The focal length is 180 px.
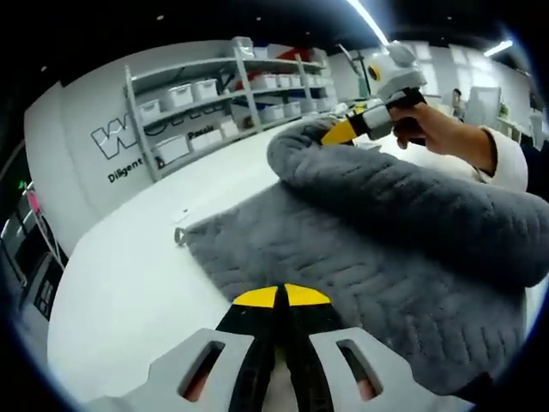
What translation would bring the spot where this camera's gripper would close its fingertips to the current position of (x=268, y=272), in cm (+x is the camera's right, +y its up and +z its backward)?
(-0.5, -0.4, -1.7)

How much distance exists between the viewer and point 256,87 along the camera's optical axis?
252.6 cm

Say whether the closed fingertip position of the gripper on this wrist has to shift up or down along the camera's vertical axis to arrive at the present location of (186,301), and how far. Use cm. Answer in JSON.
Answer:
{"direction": "down", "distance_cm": 3.9}

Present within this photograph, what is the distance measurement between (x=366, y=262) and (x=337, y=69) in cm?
587.7

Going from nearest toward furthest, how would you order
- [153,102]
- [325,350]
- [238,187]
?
1. [325,350]
2. [238,187]
3. [153,102]

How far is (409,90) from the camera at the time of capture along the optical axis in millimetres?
152

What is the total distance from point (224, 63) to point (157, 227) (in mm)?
2591

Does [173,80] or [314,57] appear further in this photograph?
[314,57]

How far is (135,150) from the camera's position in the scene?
69.30 inches

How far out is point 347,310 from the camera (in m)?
0.093

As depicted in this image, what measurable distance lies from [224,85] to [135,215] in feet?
9.184

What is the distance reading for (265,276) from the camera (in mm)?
137

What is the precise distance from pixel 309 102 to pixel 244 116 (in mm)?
1389

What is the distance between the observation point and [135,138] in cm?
172.0

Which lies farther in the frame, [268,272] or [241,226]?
[241,226]

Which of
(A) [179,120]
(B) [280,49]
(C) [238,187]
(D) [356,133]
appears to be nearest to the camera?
(D) [356,133]

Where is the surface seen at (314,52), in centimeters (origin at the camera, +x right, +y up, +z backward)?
(96.1, 400.7, -345.4)

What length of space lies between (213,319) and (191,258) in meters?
0.093

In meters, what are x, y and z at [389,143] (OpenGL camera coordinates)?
(0.285, 0.157, -0.380)

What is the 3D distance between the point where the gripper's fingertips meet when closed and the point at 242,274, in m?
0.038

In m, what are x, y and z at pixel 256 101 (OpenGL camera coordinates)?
(-0.407, 1.940, -2.999)

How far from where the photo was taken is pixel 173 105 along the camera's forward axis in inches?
59.29

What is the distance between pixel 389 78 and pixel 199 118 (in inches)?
107.65

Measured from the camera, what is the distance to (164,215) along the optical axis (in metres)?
0.337

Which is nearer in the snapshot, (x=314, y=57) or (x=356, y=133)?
(x=356, y=133)

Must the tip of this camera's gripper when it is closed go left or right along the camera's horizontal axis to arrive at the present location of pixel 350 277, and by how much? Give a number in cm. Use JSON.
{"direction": "right", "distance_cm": 5.7}

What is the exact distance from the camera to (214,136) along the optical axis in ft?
7.366
